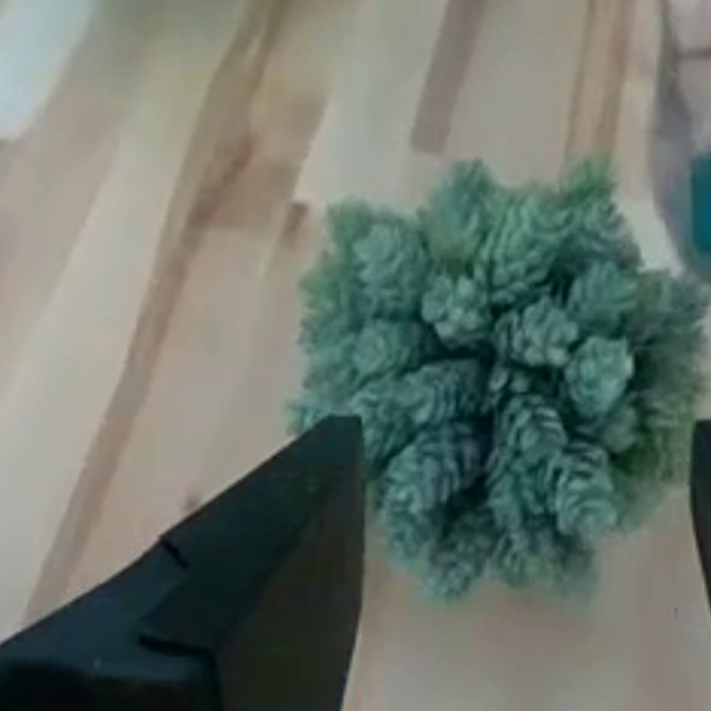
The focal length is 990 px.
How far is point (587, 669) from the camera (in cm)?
37.2
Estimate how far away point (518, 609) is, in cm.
38.2
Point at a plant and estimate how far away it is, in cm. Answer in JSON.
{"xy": [499, 338], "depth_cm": 29.7}
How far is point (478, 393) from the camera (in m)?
0.297
